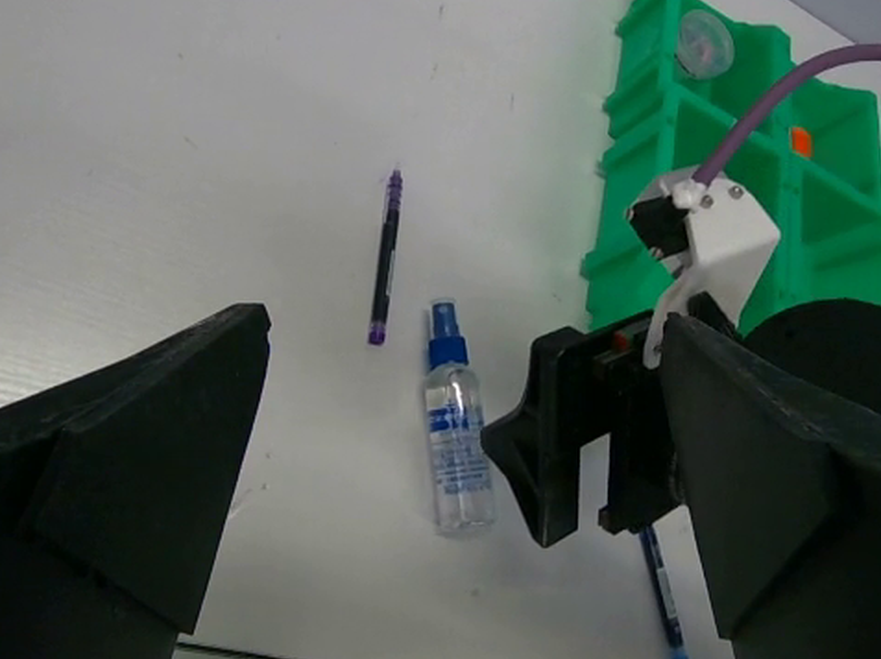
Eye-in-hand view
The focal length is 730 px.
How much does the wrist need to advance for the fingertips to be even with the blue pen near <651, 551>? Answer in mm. It's 61mm.
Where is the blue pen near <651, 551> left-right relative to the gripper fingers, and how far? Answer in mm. Estimate: 108mm to the right.
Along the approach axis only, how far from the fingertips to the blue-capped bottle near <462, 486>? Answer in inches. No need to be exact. Looks like 3in.
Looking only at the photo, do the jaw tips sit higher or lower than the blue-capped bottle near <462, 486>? The jaw tips are higher in the photo.
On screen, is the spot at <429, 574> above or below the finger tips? The spot at <429, 574> appears below the finger tips in the photo.
